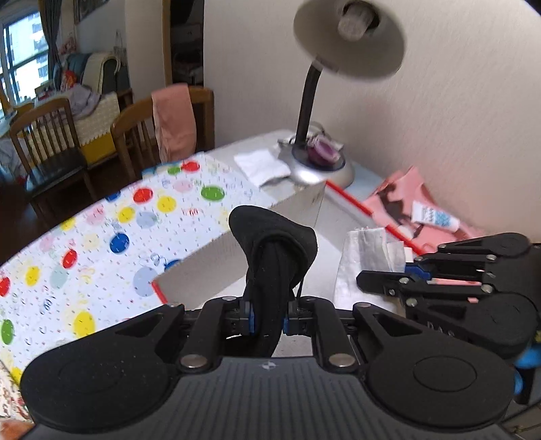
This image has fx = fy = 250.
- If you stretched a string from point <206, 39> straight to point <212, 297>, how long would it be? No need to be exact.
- Approximately 0.94 meters.
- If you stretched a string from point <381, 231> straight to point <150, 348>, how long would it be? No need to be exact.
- Approximately 0.17 meters.
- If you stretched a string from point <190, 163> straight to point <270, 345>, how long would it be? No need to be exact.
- Approximately 0.50 meters.
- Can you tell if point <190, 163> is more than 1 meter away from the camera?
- No.
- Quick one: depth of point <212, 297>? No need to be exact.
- Approximately 0.34 meters.
